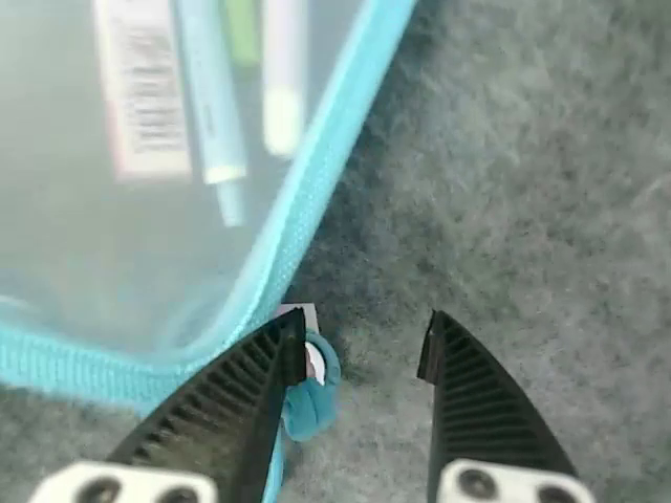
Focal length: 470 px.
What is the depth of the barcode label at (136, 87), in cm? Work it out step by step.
Physical span ≈ 2.4 cm
Edges: (104, 91), (181, 82)
Span in the image = √((181 − 104)² + (91 − 82)²) = 78 px
Distance from the camera = focal length × physical span ÷ span in the image = 470 × 2.4 ÷ 78 = 14.5 cm
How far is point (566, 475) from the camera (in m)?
0.078
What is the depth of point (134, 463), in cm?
7.7
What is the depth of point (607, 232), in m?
0.150
